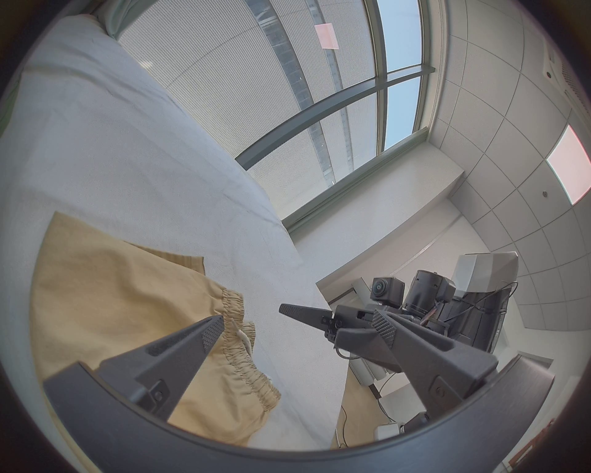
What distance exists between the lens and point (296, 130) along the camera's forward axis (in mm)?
1153

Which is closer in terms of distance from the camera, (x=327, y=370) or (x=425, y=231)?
(x=327, y=370)

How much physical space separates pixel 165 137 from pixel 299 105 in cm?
119.9

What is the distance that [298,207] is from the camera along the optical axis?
2124 mm

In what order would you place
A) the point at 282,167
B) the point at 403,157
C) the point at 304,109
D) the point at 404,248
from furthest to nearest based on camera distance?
the point at 404,248 → the point at 403,157 → the point at 282,167 → the point at 304,109

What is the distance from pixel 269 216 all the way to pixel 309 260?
1087 millimetres

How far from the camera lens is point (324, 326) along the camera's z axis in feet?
0.589

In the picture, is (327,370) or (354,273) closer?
(327,370)

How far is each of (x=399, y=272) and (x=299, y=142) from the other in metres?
2.228

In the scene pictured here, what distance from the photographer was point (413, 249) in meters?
2.145

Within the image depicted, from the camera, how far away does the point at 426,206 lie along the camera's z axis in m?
1.755

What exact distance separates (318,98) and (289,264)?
141.3cm

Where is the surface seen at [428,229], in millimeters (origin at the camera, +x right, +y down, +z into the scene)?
(2127, -118, 2111)

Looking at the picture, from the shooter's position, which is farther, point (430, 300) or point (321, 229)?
point (321, 229)

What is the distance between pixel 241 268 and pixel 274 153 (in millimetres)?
1269

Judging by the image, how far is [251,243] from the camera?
1.669 ft

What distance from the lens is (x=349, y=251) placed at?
6.051 feet

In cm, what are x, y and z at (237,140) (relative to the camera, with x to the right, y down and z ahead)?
(-48.2, -79.3, 114.0)

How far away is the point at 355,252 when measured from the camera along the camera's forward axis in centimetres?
182.2

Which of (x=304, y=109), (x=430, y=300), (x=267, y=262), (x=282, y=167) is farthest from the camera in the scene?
(x=282, y=167)

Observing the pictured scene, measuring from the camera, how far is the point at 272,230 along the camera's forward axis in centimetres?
86.7

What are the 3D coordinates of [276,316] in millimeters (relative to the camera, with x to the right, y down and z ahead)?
(-48, 194, 365)

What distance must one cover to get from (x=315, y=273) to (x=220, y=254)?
5.474ft
